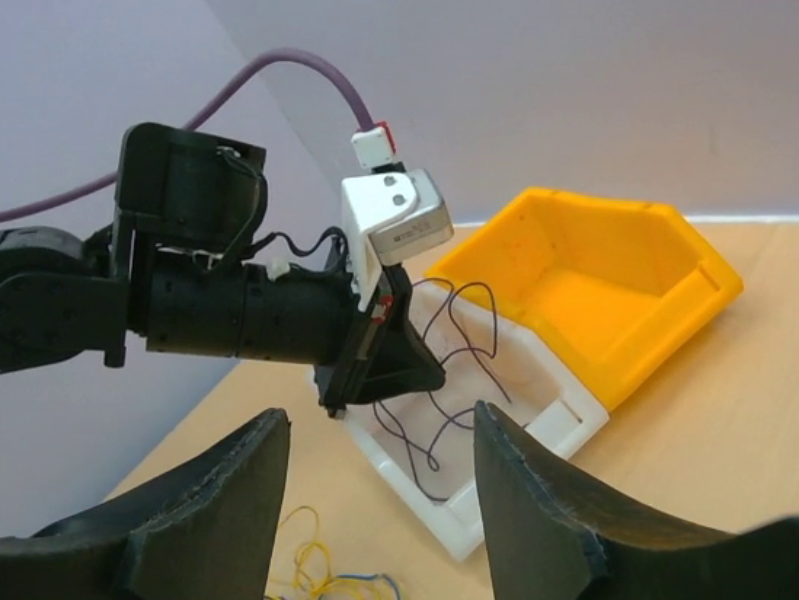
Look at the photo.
[request] To find the white rectangular plastic bin at pixel (550, 402) in a copy of this photo rotated 180 degrees, should you look on the left or right?
[reply] left
[request] Viewed in portrait after an anticlockwise quarter-turn, does the yellow bin at pixel (616, 281) lie toward the bottom or top?
[reply] top
